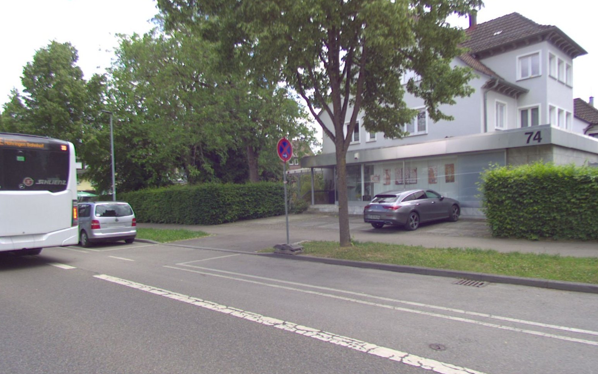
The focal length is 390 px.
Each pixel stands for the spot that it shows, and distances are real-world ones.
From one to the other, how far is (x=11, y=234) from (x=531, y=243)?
1211 centimetres

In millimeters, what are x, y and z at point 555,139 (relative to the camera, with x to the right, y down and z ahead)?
(9201, -1635, 13976)

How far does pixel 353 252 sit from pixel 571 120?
20280mm

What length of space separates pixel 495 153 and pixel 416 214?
4.52 meters

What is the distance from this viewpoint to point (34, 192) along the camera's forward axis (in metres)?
8.51

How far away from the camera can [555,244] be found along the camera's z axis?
31.2ft

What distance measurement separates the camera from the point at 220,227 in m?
19.2

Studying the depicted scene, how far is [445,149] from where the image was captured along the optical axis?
16.7 m

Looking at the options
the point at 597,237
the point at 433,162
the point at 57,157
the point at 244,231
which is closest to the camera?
the point at 57,157

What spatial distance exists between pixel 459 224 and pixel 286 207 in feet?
40.3

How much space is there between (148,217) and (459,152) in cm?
1906

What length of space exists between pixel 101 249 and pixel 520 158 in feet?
50.9

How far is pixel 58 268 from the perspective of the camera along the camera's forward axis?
899 cm

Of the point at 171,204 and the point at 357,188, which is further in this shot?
the point at 171,204

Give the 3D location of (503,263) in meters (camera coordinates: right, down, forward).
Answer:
(3.88, 1.42, 7.29)

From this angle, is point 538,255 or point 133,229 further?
point 133,229

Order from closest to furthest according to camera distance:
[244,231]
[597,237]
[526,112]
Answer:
[597,237] → [244,231] → [526,112]

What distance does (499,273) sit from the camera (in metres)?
6.75

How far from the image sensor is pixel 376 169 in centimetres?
2054

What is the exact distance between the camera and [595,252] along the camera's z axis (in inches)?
322

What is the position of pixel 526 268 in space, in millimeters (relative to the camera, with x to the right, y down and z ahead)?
(4069, 1420, 6889)

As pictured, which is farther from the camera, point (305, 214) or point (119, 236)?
point (305, 214)

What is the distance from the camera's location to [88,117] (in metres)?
27.5
